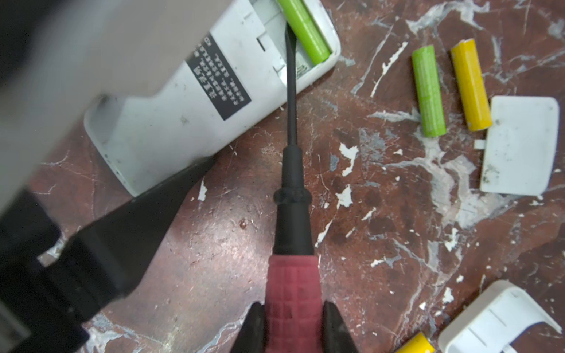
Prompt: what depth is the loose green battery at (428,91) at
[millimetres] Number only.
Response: 124

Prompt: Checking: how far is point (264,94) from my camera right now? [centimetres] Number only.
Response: 12

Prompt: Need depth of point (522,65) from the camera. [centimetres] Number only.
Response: 13

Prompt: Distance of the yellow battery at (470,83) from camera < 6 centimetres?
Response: No.

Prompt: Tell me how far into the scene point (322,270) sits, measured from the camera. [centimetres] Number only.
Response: 15

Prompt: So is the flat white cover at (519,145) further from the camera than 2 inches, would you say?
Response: Yes.

